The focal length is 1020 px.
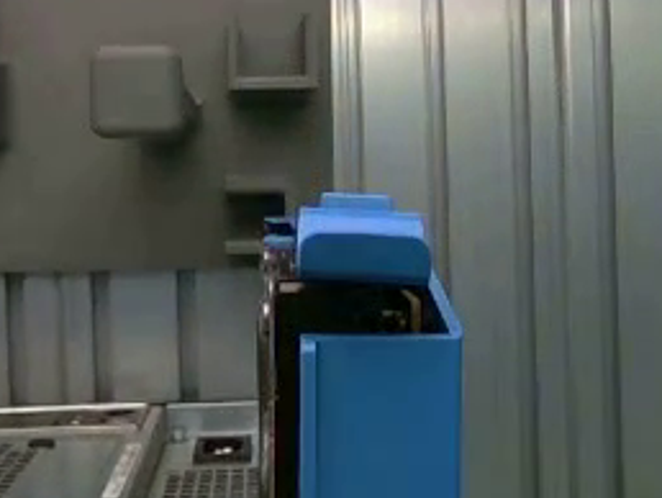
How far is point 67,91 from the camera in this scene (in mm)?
454

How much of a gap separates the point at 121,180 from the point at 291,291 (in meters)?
0.34

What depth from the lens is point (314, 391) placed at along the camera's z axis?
119 mm

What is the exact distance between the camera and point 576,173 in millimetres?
484

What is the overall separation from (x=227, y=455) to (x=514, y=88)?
0.707 feet

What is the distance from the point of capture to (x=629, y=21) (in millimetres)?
483

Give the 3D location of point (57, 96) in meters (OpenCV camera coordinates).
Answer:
(-0.125, -0.070, 0.454)

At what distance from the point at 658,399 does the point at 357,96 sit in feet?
0.67

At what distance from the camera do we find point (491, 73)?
0.48m

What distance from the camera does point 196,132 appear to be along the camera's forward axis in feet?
1.52

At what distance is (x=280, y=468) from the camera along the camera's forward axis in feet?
0.41

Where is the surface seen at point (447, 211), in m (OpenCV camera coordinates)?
(0.054, -0.018, 0.480)

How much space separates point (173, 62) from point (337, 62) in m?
0.16

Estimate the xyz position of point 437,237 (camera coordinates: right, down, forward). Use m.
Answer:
(0.049, -0.006, 0.479)

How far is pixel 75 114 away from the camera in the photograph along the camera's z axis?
45.6 centimetres

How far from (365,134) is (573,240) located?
110mm

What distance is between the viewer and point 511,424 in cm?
48.9
